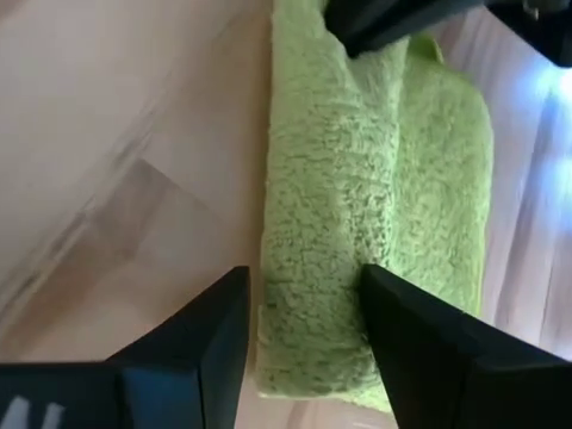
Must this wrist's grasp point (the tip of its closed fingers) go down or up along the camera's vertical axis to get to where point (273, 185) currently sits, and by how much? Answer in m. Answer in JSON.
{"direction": "up", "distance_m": 0.028}

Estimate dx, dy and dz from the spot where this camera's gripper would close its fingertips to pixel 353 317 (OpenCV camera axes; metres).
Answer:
(0.013, 0.009, -0.004)

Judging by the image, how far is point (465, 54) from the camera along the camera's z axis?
0.677 ft

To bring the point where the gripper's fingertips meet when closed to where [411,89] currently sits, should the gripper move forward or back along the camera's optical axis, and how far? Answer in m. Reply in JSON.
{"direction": "forward", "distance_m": 0.040}

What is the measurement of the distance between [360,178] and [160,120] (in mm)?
59

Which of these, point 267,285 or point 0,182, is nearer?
point 0,182

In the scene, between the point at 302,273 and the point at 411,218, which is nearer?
the point at 302,273

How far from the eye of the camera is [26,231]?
0.08m

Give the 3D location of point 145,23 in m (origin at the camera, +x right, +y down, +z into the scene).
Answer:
(-0.039, -0.053, 0.104)

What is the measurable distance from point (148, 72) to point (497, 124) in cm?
19.6

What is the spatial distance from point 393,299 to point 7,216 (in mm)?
85

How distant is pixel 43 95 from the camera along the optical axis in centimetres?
8.7

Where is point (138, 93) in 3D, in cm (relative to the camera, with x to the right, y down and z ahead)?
(-3.9, -3.2, 10.1)

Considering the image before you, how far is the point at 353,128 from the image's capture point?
0.12 metres

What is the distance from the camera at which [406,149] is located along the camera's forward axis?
0.471 ft

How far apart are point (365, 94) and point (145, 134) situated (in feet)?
0.23

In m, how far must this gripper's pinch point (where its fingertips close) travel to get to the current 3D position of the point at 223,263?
0.02

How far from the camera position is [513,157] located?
225 millimetres

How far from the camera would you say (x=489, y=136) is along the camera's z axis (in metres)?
0.16

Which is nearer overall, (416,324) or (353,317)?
(416,324)

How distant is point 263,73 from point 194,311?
83mm

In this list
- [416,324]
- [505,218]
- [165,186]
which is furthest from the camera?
[505,218]

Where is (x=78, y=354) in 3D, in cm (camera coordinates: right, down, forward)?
(-4.8, 3.2, 8.5)

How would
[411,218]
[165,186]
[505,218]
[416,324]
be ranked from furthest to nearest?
[505,218]
[411,218]
[165,186]
[416,324]

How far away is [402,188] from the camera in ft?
0.46

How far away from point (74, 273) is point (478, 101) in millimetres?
161

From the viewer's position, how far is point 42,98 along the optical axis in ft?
0.28
